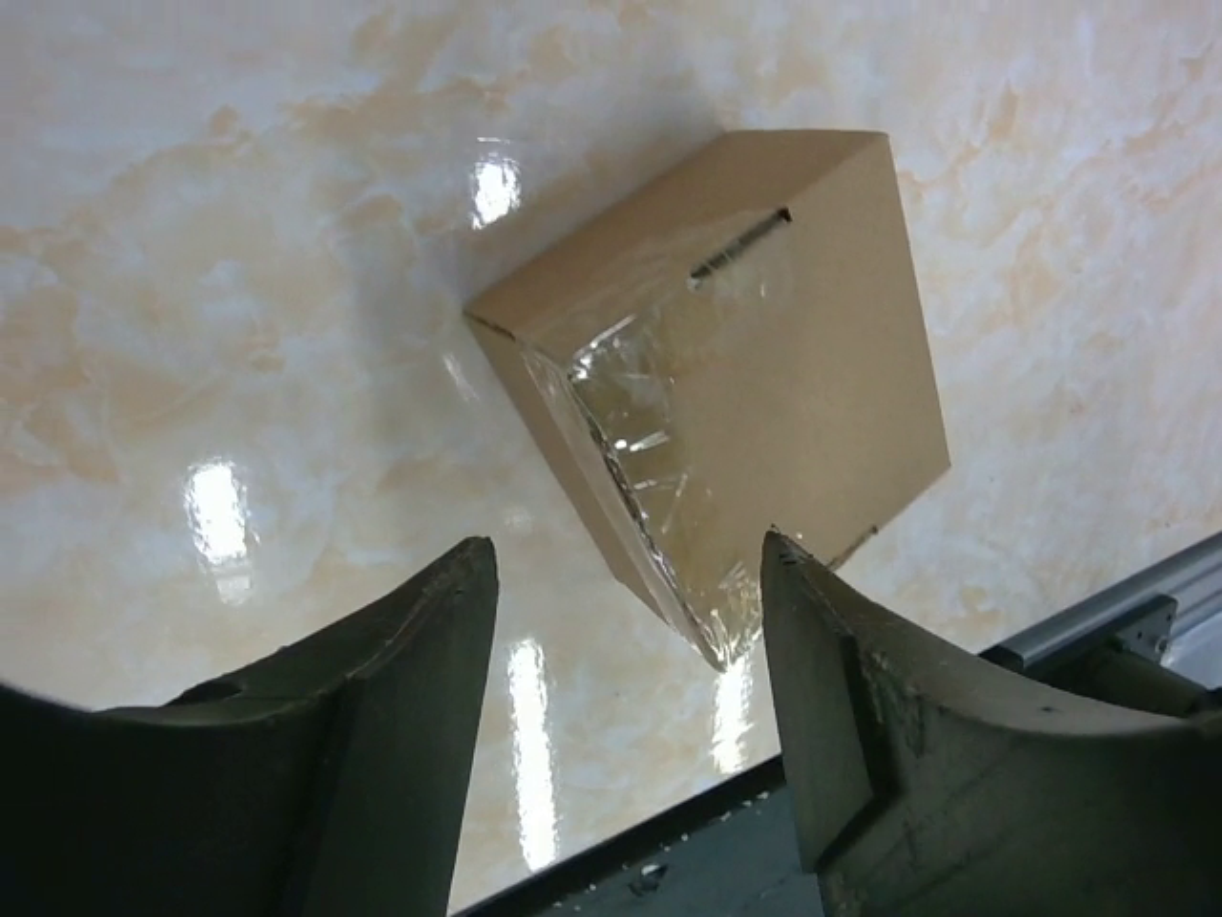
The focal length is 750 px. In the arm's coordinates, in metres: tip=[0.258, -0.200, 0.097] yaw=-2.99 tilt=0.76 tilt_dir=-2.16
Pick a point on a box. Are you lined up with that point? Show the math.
Box: pixel (715, 367)
Spot straight below the gripper: (473, 445)
Error right in the image ≈ 0.038 m
Error up in the image ≈ 0.030 m
Image right, in the arm's axes = (cos(yaw), sin(yaw)) = (cos(-2.99), sin(-2.99)) = (-0.989, -0.151)
Image up, in the arm's axes = (-sin(yaw), cos(yaw)) = (0.151, -0.989)
Move = error right * image right + error up * image up = 0.038 * (-0.989, -0.151) + 0.030 * (0.151, -0.989) = (-0.033, -0.035) m
New position = tip + move = (0.258, -0.200) + (-0.033, -0.035) = (0.225, -0.235) m
Length of the move = sqrt((-0.033)^2 + (-0.035)^2) = 0.048 m
Lined up (within 0.02 m)? 0.048 >= 0.02, so no
